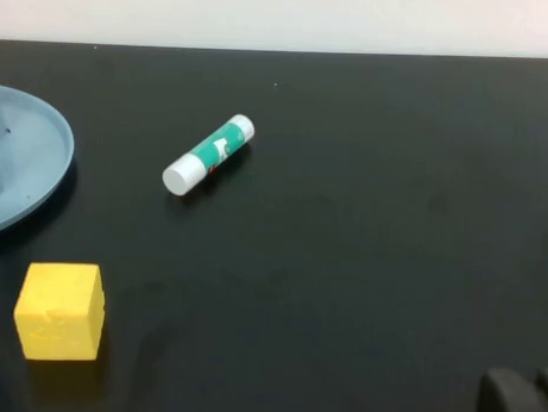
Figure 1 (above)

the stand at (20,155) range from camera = 0.431 metres
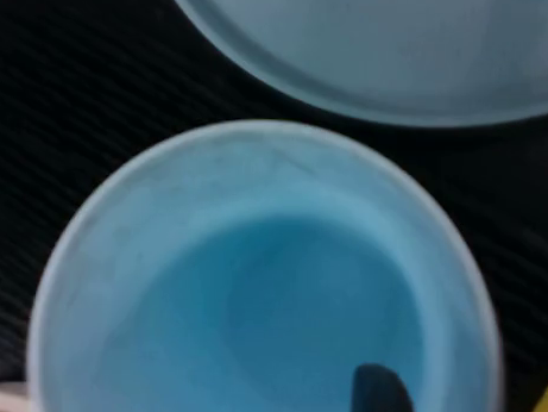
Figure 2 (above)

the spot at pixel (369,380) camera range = 0.109 metres
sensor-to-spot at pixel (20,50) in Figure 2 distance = 0.228 metres
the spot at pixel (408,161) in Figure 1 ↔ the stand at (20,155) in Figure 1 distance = 0.240 metres
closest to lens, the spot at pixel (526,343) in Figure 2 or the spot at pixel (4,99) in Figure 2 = the spot at pixel (526,343) in Figure 2
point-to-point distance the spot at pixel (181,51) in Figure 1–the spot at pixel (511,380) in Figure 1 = 0.475 metres
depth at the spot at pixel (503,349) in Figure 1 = 0.347 metres
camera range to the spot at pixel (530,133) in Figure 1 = 0.493 metres
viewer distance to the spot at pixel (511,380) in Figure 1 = 0.109 metres
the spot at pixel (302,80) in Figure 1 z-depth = 0.528 metres
